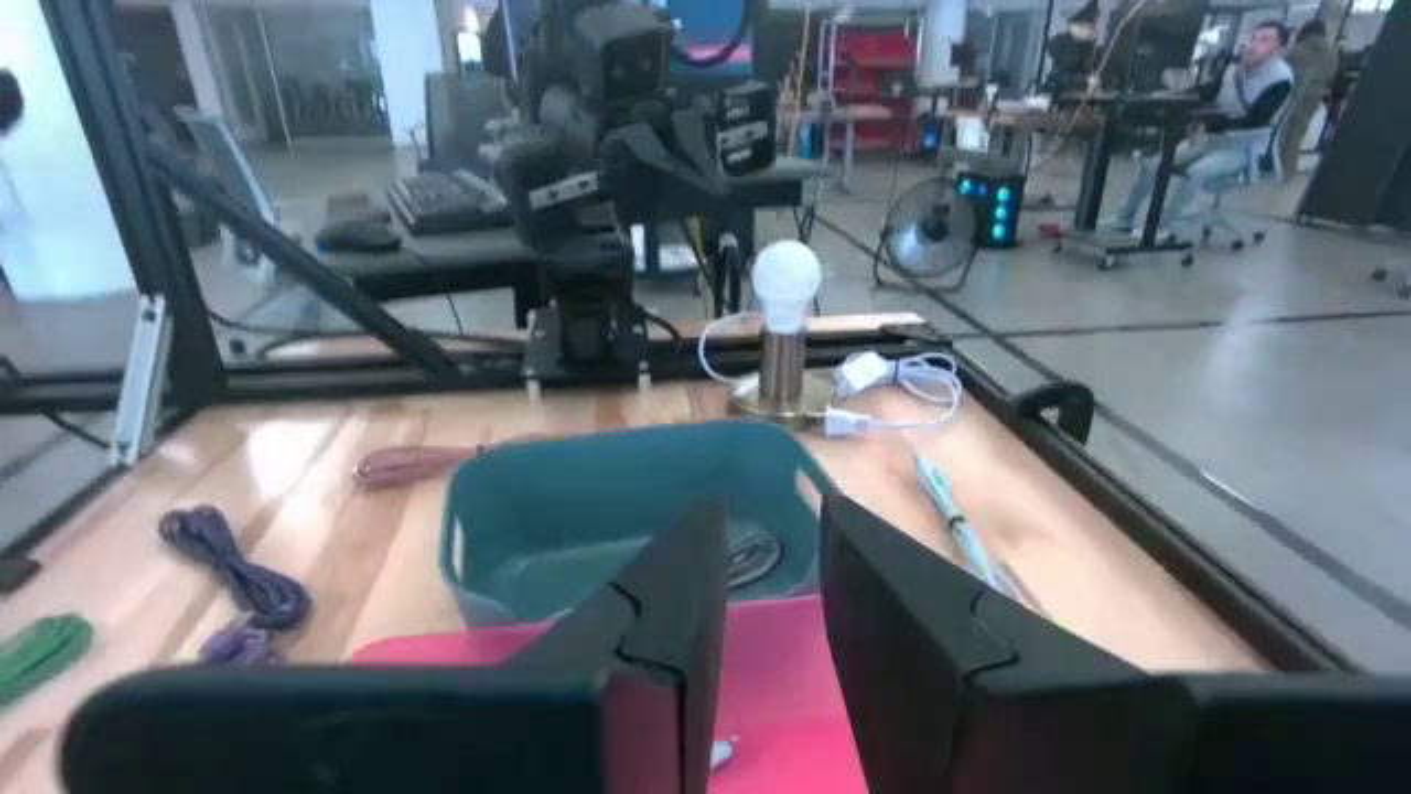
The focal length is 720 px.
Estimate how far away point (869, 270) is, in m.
3.73
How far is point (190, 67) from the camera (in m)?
3.76
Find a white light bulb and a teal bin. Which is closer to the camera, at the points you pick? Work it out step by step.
White light bulb: at (785, 279), depth ≈ 58.3 cm
Teal bin: at (556, 503), depth ≈ 45.2 cm
Comparison: 45.2 < 58.3
Closer to the camera: teal bin
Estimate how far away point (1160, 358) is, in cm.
287.6
